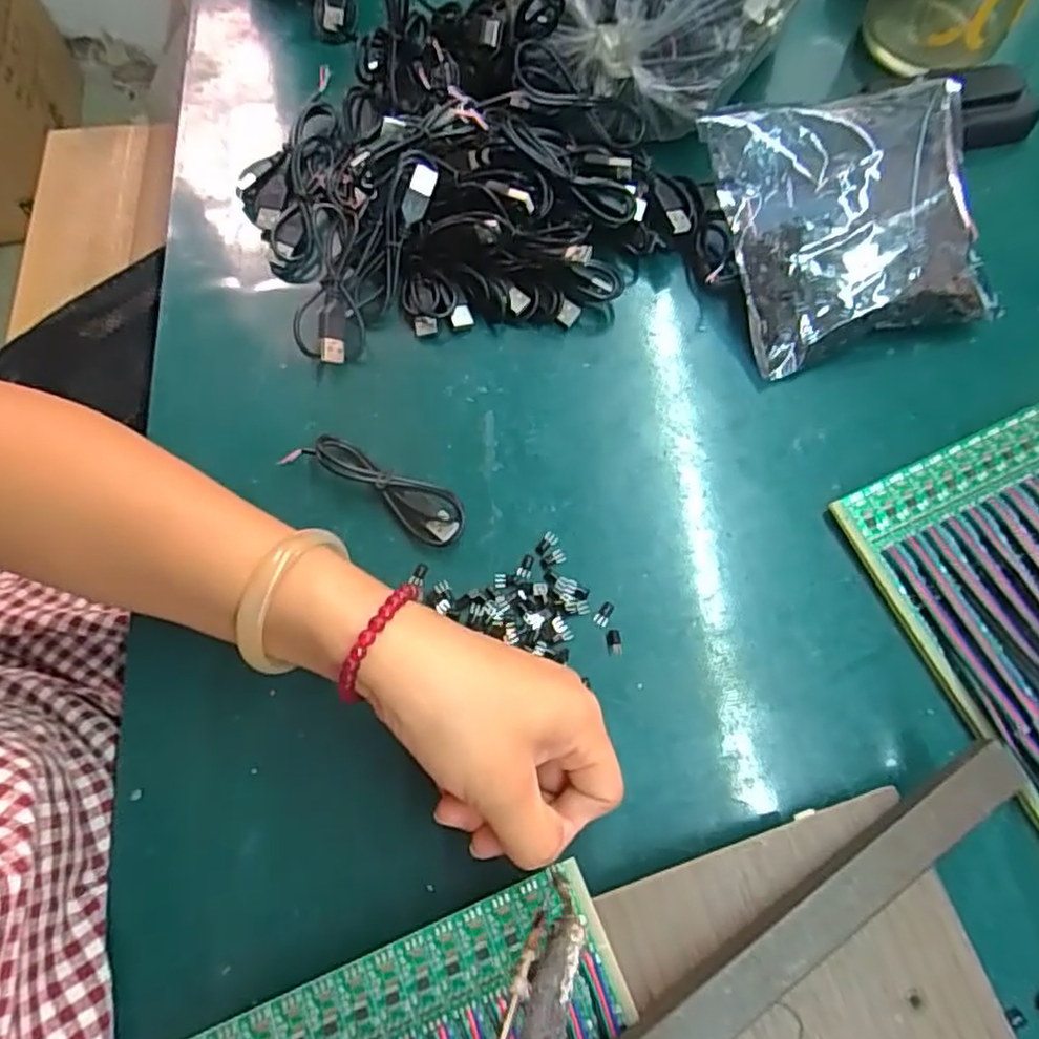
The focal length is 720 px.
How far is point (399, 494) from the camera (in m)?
0.360
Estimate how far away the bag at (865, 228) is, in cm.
39.0
